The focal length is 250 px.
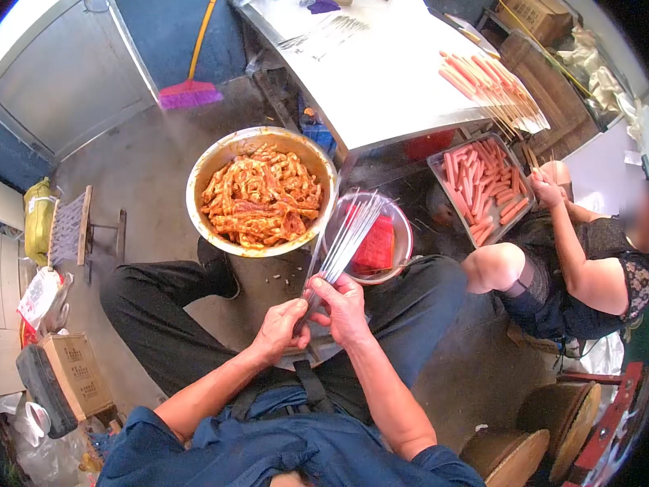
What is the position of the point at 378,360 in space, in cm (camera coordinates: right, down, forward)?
(8.6, 18.1, 35.1)

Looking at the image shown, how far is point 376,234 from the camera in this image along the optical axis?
63.0 centimetres

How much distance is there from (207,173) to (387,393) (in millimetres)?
553

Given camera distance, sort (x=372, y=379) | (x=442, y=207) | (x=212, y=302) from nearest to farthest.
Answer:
(x=372, y=379) < (x=212, y=302) < (x=442, y=207)

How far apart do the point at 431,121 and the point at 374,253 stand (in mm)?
346

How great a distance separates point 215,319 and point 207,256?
210 mm

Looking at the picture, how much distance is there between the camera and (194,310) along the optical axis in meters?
0.698

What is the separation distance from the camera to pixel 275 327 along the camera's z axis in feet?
1.167

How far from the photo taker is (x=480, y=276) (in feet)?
1.651

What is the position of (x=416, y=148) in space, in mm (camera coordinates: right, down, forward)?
(377, -384, 912)

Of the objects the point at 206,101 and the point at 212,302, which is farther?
the point at 206,101

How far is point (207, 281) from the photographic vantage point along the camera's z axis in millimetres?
577

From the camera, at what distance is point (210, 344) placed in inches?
15.89

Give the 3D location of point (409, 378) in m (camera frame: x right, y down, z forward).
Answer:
(0.163, 0.249, 0.395)

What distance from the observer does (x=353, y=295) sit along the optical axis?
0.383 meters

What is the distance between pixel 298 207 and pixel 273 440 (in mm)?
425

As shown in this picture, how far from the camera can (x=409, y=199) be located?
0.893m

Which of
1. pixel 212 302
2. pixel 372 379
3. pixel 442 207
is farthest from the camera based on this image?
pixel 442 207

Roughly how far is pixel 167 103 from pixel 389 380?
128.7cm

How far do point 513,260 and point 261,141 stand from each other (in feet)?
2.131

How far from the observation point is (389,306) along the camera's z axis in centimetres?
43.5
